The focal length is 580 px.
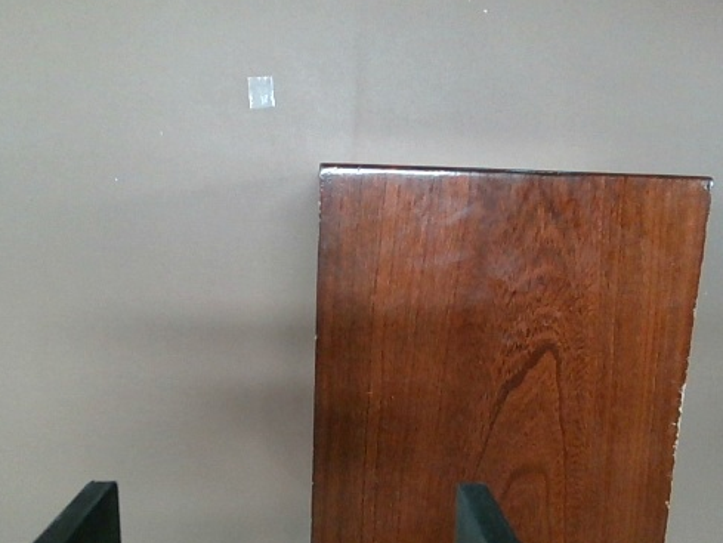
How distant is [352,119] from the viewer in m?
0.564

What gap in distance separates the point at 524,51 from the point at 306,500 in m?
0.511

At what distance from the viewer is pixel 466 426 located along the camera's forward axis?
39.4cm

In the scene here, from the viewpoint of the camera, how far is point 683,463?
644 millimetres

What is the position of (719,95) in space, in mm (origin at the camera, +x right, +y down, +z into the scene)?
(355, -175, 594)

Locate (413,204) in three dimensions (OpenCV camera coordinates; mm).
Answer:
(33, -42, 371)

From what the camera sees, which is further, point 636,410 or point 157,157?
point 157,157

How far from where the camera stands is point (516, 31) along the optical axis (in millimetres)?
568

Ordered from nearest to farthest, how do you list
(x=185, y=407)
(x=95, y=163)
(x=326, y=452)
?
1. (x=326, y=452)
2. (x=95, y=163)
3. (x=185, y=407)

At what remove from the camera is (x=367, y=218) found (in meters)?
0.369

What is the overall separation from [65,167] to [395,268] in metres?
0.370

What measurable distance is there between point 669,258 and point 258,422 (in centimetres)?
40.9

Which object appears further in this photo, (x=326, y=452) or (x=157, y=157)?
(x=157, y=157)

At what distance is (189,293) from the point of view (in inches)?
22.51

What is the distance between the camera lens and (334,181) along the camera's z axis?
36.5 centimetres

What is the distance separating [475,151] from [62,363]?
1.549ft

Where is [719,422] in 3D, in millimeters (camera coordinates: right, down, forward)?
(389, 165, 641)

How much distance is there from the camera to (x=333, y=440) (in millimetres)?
387

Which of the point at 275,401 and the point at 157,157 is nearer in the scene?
the point at 157,157

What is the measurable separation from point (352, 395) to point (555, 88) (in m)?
0.382

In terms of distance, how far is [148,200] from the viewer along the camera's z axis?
0.557 metres

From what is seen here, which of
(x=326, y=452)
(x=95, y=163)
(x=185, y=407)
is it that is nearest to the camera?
(x=326, y=452)

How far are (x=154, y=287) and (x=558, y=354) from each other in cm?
38.6
